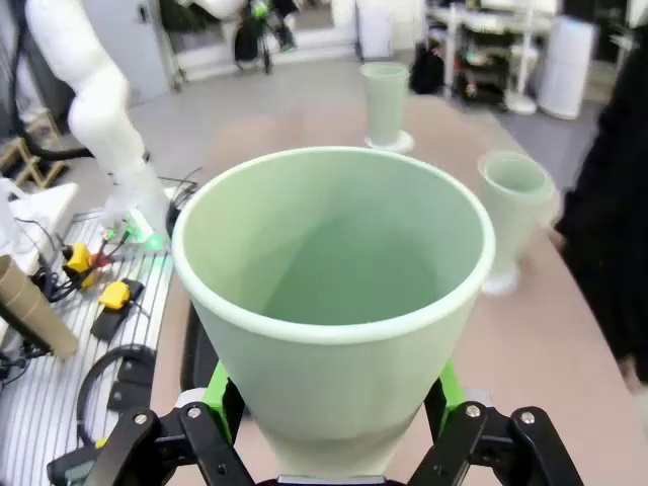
Q: I'd like the distance from the camera to the spot at 381,52. [inches]
A: 138.0
Q: Now determine: the spot at 354,461 or the spot at 625,264, which is farther from the camera?
A: spot at 625,264
Q: Would the spot at 388,111 be more than 11 inches from the camera in this shot? Write 1 for yes and 0 for no.
A: 1
Q: From the camera, how far is the spot at 298,376 (inches)?
A: 2.7
Q: For this image, determine the depth of the spot at 518,396. [inches]
A: 14.0
Q: From the camera, how far is the spot at 322,451 (inches)?
A: 3.9
Q: The spot at 322,451 to the spot at 381,52, how far (inches)?
A: 161.9
